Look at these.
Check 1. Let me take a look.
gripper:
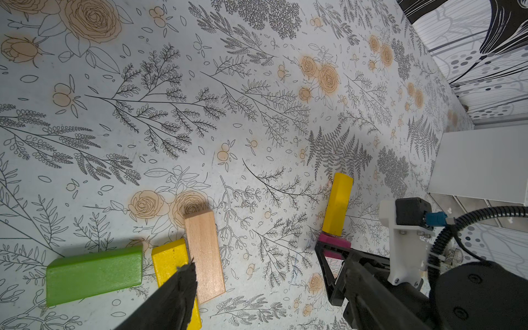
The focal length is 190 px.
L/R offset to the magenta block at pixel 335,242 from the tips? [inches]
Right: 4.2 inches.
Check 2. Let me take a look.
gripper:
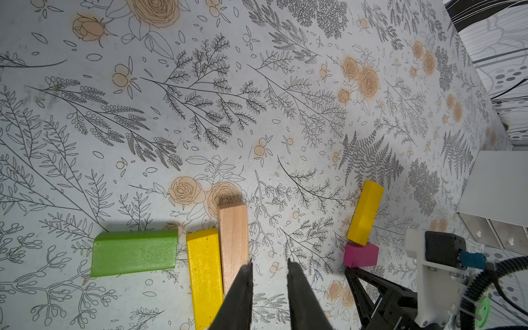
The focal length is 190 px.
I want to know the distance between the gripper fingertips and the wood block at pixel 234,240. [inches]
~4.3 inches.
